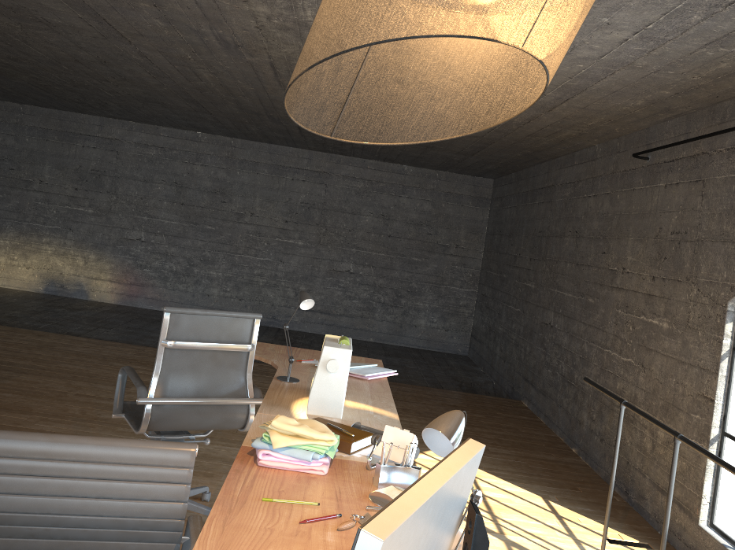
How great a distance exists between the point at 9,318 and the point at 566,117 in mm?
6323

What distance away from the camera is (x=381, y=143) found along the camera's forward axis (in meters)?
1.27

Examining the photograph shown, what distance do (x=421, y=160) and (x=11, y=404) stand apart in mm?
5823

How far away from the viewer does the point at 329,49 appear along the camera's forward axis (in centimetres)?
92

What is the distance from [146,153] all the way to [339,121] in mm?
9300

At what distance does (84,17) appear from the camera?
4265 mm

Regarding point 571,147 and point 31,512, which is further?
point 571,147

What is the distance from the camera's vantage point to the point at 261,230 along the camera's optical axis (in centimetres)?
1000

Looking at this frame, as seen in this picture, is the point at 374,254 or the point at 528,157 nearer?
the point at 528,157

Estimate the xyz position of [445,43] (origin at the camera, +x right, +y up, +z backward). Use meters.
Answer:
(0.14, 0.41, -1.20)

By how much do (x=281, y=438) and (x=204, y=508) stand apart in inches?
56.9

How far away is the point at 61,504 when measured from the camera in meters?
1.71

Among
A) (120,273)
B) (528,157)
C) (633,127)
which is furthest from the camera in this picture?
(120,273)

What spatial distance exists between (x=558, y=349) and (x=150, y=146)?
6489 mm

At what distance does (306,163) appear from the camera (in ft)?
32.7

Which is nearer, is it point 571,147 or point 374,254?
point 571,147

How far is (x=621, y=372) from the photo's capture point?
16.1 ft

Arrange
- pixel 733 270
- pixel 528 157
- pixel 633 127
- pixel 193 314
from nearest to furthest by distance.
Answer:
pixel 193 314 < pixel 733 270 < pixel 633 127 < pixel 528 157

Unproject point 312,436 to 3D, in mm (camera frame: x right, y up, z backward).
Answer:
(-160, -466, -2082)

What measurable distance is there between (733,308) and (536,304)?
345 cm

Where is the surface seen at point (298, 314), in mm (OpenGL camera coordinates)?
(-981, -555, -10093)

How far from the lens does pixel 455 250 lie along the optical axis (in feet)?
33.2

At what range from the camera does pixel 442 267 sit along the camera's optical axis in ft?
33.2
